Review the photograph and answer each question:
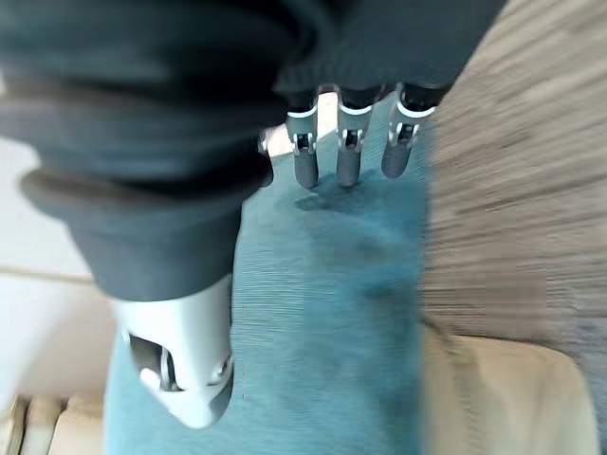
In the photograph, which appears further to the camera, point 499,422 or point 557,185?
point 557,185

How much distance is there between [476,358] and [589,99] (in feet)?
1.99

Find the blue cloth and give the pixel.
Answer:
[333, 313]

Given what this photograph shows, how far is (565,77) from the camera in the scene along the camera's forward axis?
0.57 m

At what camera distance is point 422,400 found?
146 mm

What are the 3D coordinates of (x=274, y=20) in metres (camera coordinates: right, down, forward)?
(-0.003, -0.036, 0.048)

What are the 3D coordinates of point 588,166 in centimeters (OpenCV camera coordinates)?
(51.9, -13.2, 51.7)

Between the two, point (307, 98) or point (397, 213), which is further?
point (397, 213)

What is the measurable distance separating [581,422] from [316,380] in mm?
483

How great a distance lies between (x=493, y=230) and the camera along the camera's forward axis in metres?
0.61

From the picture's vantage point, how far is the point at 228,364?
0.08 m

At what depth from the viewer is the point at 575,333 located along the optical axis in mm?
482

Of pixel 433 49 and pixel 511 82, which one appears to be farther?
pixel 511 82

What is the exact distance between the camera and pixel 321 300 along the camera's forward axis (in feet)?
0.54

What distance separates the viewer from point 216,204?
54mm

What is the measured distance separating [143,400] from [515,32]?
0.95 metres

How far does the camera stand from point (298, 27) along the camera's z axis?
0.05 m

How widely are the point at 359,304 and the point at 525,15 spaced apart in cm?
87.3
